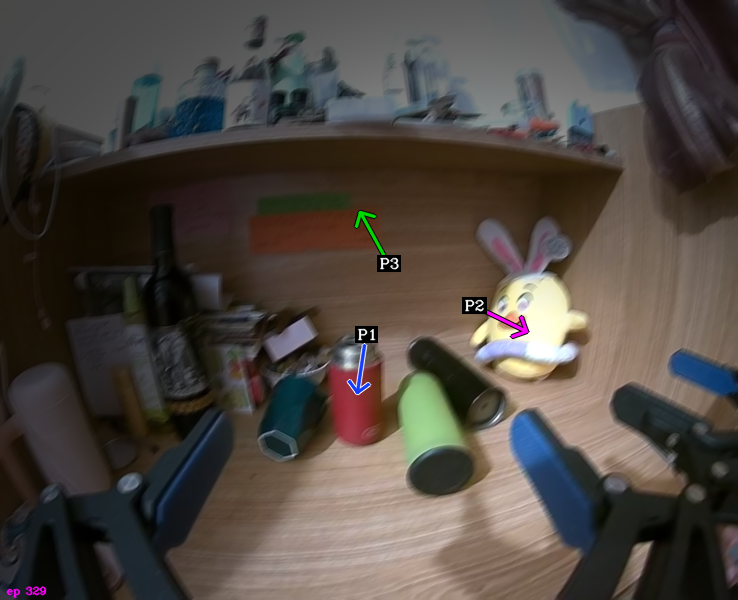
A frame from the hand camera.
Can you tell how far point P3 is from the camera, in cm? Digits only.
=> 51.6
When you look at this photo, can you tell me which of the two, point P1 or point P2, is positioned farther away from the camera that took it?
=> point P2
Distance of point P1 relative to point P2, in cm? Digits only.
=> 28.1
